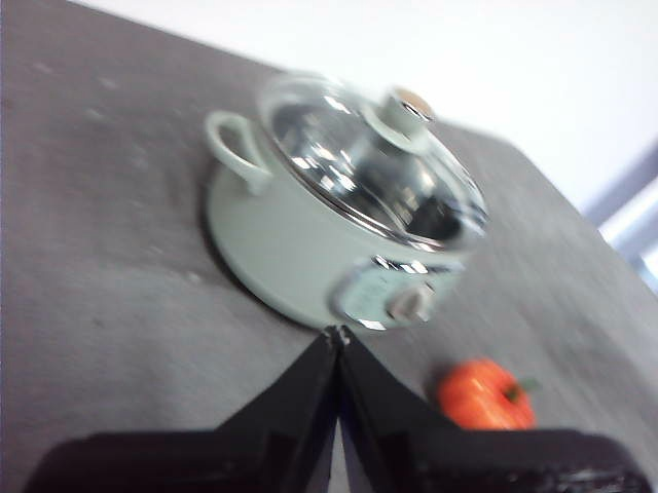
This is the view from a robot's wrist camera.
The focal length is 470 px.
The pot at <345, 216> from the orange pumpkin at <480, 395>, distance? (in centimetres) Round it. 20
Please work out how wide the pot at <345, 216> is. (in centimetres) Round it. 27
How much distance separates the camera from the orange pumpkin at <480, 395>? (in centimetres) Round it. 40
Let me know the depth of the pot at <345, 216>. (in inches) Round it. 13
